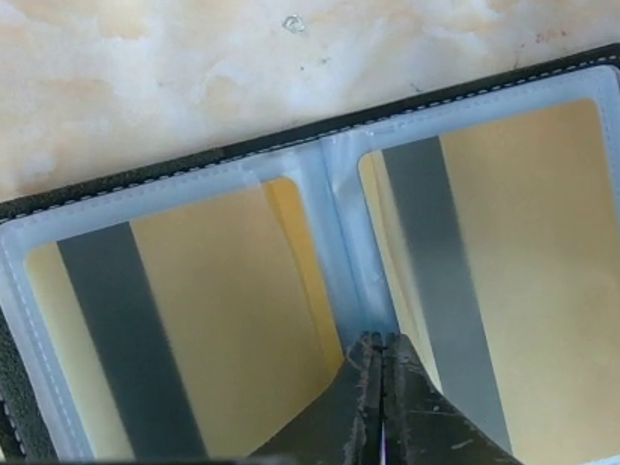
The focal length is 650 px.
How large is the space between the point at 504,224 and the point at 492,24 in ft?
0.155

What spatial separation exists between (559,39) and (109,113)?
105mm

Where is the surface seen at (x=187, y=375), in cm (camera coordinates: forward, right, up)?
(14.5, -2.6, -3.2)

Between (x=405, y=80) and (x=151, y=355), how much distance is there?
0.276 ft

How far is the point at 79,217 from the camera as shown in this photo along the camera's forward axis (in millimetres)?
144

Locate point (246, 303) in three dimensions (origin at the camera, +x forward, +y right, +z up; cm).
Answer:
(14.6, -1.4, -1.6)

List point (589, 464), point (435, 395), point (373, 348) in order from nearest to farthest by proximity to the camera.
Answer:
point (435, 395) → point (373, 348) → point (589, 464)

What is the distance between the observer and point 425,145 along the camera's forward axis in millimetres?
145

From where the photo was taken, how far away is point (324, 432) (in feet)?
0.286

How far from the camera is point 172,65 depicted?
0.148 meters

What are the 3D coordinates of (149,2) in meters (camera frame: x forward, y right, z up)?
(0.146, -0.034, 0.049)

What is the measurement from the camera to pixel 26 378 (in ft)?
0.477

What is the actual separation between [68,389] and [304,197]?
0.066 metres

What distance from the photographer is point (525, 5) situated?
0.497ft

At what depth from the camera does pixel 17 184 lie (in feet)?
0.486

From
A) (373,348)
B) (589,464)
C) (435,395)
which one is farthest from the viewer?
(589,464)

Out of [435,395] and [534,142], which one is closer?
[435,395]

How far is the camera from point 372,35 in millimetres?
150

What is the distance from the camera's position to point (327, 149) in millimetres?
147

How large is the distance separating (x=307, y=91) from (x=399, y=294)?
0.051 meters

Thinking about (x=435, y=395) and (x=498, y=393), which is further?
(x=498, y=393)

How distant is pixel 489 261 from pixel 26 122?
10.6cm

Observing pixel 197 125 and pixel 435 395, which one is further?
pixel 197 125
